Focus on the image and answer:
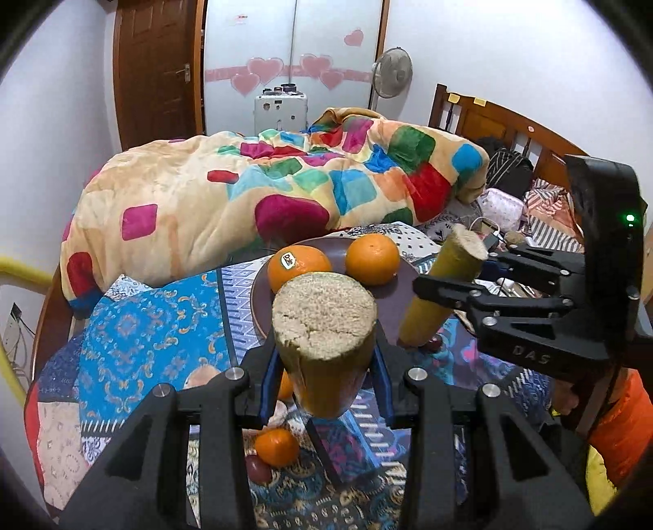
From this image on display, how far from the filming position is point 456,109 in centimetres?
122.9

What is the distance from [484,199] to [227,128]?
6.002 feet

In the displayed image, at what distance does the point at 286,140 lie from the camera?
3.066ft

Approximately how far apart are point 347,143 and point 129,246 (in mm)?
805

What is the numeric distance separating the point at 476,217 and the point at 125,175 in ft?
3.527

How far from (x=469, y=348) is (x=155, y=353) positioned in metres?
0.342

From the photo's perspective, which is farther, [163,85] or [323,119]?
[163,85]

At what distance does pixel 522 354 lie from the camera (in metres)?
0.085

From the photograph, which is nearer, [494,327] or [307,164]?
[494,327]

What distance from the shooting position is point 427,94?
142.3 cm

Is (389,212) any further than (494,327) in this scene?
Yes

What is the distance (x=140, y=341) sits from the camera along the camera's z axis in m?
0.213

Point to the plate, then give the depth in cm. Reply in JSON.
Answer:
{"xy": [260, 294], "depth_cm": 26.2}

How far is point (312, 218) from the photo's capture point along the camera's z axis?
0.492 m

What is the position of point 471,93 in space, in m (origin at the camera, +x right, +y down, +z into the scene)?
(0.890, -1.044, 1.093)

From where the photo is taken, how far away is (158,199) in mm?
458

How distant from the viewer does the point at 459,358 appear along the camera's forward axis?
227 millimetres

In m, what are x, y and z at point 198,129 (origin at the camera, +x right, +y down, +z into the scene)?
(-0.998, -1.028, 1.552)
